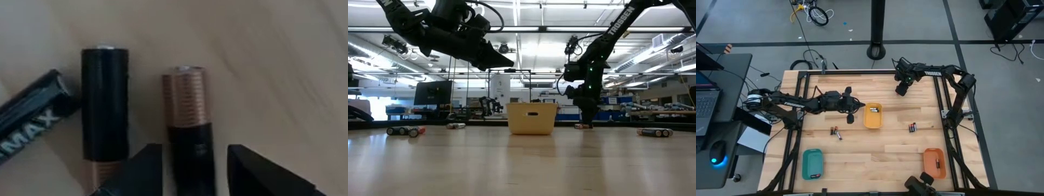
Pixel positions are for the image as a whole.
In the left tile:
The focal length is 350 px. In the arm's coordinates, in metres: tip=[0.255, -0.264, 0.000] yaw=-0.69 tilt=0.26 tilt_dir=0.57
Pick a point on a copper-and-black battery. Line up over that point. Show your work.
Copper-and-black battery: at (187, 145)
Where the gripper would land: (192, 158)
Error right in the picture ≈ -0.002 m
Error up in the picture ≈ 0.005 m
Picture right, in the arm's axes = (cos(yaw), sin(yaw)) = (cos(-0.69), sin(-0.69)) = (0.771, -0.637)
Picture up, in the arm's axes = (-sin(yaw), cos(yaw)) = (0.637, 0.771)
Move = error right × picture right + error up × picture up = -0.002 × (0.771, -0.637) + 0.005 × (0.637, 0.771) = (0.002, 0.005) m
Goal = tip + move = (0.255, -0.264) + (0.002, 0.005) = (0.257, -0.259) m
Distance to move = √(0.002² + 0.005²) = 0.005 m
Lined up before moving (within 0.02 m)? 0.005 < 0.02, so yes
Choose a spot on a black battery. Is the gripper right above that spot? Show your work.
Black battery: at (104, 107)
Where the gripper would land: (192, 158)
Error right in the picture ≈ -0.027 m
Error up in the picture ≈ 0.017 m
Picture right, in the arm's axes = (cos(yaw), sin(yaw)) = (cos(-0.69), sin(-0.69)) = (0.771, -0.637)
Picture up, in the arm's axes = (-sin(yaw), cos(yaw)) = (0.637, 0.771)
Move = error right × picture right + error up × picture up = -0.027 × (0.771, -0.637) + 0.017 × (0.637, 0.771) = (-0.010, 0.030) m
Goal = tip + move = (0.255, -0.264) + (-0.010, 0.030) = (0.245, -0.234) m
Distance to move = √((-0.010)² + 0.030²) = 0.032 m
Lined up (within 0.02 m)? 0.032 ≥ 0.02, so no
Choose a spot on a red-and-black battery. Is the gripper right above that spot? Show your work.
Red-and-black battery: at (0, 149)
Where the gripper would land: (192, 158)
Error right in the picture ≈ -0.057 m
Error up in the picture ≈ 0.005 m
Picture right, in the arm's axes = (cos(yaw), sin(yaw)) = (cos(-0.69), sin(-0.69)) = (0.771, -0.637)
Picture up, in the arm's axes = (-sin(yaw), cos(yaw)) = (0.637, 0.771)
Move = error right × picture right + error up × picture up = -0.057 × (0.771, -0.637) + 0.005 × (0.637, 0.771) = (-0.041, 0.040) m
Goal = tip + move = (0.255, -0.264) + (-0.041, 0.040) = (0.214, -0.224) m
Distance to move = √((-0.041)² + 0.040²) = 0.057 m
Lined up (within 0.02 m)? 0.057 ≥ 0.02, so no
